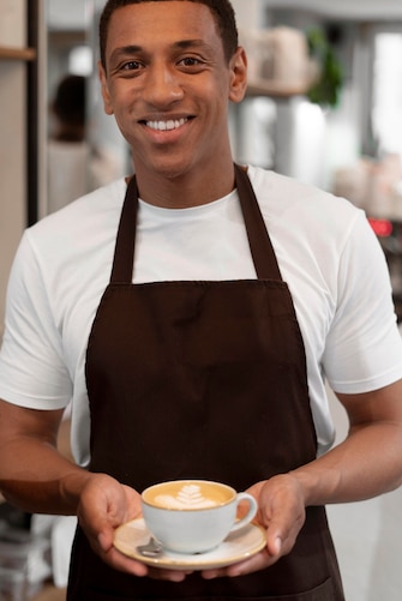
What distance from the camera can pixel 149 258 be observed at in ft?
4.77

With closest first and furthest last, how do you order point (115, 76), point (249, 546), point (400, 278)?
point (249, 546)
point (115, 76)
point (400, 278)

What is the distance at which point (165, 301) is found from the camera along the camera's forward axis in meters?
1.41

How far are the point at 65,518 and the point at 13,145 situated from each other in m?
0.89

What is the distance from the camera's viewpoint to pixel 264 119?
249 cm

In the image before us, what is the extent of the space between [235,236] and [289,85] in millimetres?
1103

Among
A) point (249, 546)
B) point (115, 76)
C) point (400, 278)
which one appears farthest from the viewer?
point (400, 278)

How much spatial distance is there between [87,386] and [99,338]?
0.25 ft

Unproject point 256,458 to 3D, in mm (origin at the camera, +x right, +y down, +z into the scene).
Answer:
(74, 213, 1400)

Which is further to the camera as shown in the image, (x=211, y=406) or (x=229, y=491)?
(x=211, y=406)

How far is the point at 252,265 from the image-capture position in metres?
1.43

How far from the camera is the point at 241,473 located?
140cm

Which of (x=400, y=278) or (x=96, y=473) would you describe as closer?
(x=96, y=473)

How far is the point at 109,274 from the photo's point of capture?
144cm

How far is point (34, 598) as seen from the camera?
242cm

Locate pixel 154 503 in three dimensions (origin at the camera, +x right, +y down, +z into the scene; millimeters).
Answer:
(-51, 222, 1139)

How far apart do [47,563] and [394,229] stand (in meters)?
1.15

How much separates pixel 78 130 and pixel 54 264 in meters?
1.20

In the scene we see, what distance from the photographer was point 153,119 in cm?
133

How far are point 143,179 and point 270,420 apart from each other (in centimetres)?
38

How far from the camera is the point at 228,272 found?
143 cm

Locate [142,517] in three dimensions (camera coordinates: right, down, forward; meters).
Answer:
(-0.07, 0.26, 1.25)
